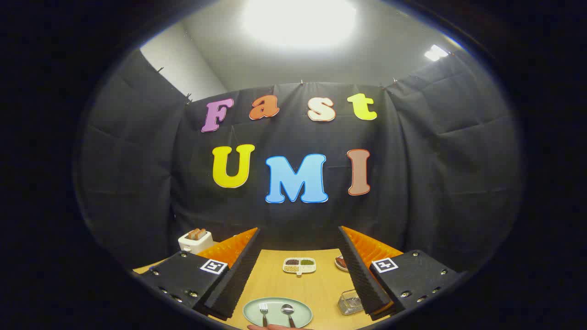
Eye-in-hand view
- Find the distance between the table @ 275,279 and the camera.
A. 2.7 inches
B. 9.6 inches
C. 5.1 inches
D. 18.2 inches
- D. 18.2 inches
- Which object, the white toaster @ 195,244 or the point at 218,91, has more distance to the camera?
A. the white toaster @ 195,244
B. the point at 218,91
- B. the point at 218,91
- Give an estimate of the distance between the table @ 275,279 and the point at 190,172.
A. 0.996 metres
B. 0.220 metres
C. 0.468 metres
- A. 0.996 metres
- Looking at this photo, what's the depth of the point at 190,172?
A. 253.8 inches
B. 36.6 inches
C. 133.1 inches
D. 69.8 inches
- B. 36.6 inches
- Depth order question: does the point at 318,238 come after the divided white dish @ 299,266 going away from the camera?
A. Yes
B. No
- A. Yes
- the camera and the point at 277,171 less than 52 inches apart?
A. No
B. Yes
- B. Yes
